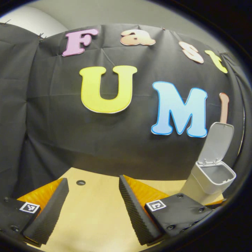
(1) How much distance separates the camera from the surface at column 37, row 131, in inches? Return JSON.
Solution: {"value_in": 27.1}
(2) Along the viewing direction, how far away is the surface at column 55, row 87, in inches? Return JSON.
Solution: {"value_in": 25.3}
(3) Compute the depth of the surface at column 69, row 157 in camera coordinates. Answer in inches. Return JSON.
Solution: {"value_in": 27.9}
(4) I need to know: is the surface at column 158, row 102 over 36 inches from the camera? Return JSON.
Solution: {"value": false}
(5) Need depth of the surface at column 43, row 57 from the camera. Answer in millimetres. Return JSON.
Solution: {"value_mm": 614}
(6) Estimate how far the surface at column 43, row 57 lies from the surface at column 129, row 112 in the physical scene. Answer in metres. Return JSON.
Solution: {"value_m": 0.942}
